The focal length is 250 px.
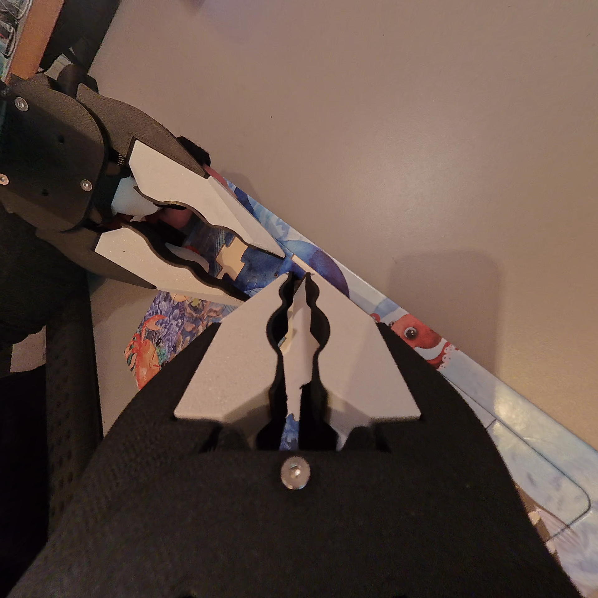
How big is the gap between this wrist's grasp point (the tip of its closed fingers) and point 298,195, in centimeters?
6.5

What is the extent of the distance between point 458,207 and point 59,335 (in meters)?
0.461

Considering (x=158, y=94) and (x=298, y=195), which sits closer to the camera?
(x=298, y=195)

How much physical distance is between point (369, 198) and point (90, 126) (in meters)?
0.154

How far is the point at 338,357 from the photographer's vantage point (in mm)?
80

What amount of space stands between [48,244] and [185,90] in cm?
23.3

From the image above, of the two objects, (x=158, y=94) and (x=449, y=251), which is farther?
(x=158, y=94)

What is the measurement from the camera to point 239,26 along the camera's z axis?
25.0 cm

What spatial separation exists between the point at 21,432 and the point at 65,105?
1.245 feet

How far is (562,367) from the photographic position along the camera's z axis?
97 mm

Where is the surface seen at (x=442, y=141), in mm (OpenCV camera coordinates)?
(76, -83, 132)

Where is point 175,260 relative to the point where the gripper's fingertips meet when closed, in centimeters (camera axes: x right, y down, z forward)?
(-8.2, -1.0, 1.3)

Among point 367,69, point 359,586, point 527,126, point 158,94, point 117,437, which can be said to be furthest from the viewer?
point 158,94

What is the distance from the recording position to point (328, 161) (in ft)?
0.557

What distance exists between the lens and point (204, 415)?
0.209ft

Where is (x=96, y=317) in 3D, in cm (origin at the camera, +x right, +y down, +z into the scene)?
(-26.9, 2.5, 33.3)

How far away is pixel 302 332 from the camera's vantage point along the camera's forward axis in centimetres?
16.1

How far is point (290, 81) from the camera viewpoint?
0.200 m

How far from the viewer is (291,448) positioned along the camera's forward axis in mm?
152

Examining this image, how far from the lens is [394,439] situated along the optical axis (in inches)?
2.32

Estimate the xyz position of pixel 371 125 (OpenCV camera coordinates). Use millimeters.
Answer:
(45, -109, 156)

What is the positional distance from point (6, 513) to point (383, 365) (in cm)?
42.6

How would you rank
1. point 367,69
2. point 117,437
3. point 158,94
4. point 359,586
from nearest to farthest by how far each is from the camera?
point 359,586 < point 117,437 < point 367,69 < point 158,94

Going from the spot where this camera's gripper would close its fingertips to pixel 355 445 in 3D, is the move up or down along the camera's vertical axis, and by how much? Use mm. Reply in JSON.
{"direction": "down", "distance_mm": 48}

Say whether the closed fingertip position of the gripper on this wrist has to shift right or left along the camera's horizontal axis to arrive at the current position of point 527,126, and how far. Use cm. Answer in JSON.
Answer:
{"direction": "right", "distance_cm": 10.3}

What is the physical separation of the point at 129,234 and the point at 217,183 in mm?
62
